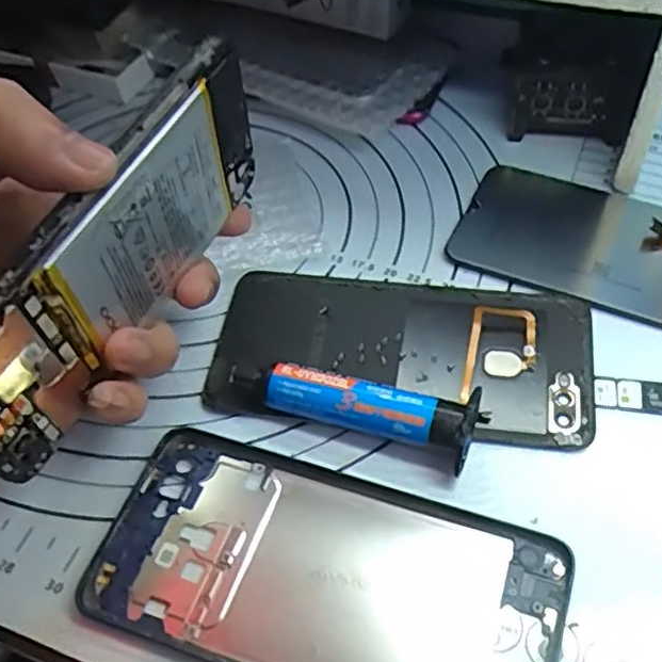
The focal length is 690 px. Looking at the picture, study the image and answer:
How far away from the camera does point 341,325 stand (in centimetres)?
29.2

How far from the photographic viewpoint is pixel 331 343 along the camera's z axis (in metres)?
0.284

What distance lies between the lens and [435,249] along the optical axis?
1.029ft

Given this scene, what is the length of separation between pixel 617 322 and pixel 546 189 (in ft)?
0.360

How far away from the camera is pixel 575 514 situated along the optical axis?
9.24 inches

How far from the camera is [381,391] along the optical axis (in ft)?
0.813

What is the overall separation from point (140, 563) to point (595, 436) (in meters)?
0.171

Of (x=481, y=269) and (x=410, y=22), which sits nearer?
(x=481, y=269)

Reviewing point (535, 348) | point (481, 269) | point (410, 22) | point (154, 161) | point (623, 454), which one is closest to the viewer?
point (154, 161)

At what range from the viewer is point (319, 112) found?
35.7 centimetres

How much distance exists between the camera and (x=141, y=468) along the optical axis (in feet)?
0.844

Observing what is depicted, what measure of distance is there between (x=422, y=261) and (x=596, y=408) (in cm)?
10.0

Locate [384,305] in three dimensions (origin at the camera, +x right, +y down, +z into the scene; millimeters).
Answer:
(23, -11, 297)

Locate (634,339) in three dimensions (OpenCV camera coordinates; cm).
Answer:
(12.4, 0.4, 27.8)

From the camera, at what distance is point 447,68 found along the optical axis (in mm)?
377

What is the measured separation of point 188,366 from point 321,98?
15.9 cm

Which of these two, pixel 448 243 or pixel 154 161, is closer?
pixel 154 161

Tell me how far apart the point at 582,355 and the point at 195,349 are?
15.9cm

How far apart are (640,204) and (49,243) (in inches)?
10.31

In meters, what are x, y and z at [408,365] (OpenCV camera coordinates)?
(0.032, 0.014, 0.279)

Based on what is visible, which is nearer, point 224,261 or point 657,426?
point 657,426

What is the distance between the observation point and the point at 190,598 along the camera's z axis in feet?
0.742

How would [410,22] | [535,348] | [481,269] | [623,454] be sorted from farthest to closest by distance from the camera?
[410,22] → [481,269] → [535,348] → [623,454]
